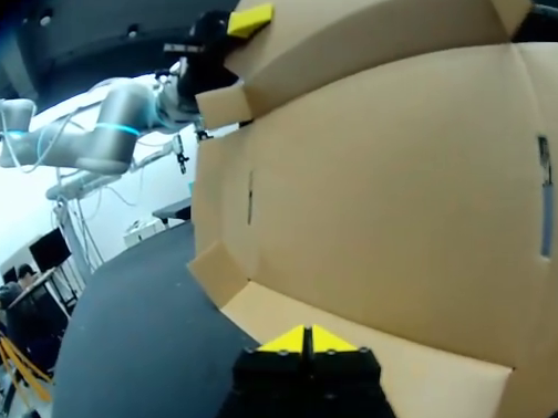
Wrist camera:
The actual distance between point x=426, y=309 and point x=344, y=340 is close to 0.05 m.
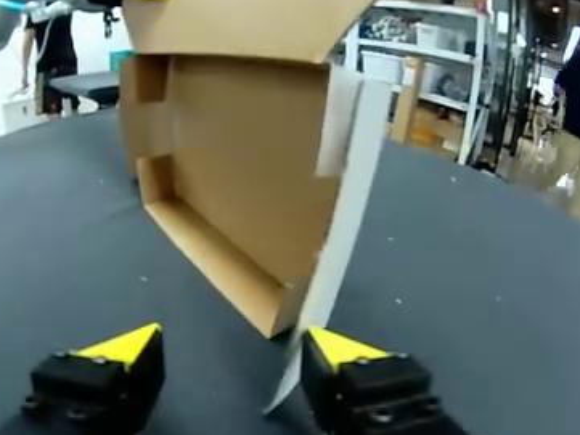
The actual distance between point x=455, y=137 and point x=172, y=317 is close to 2.63 m.
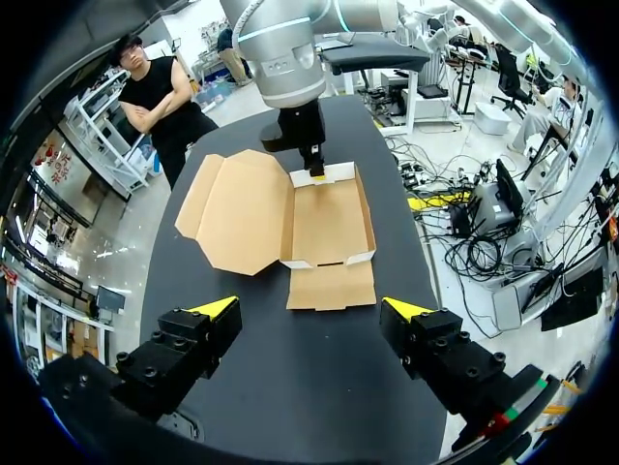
The actual distance between point x=258, y=393 and point x=282, y=258 is close to 0.25 m.
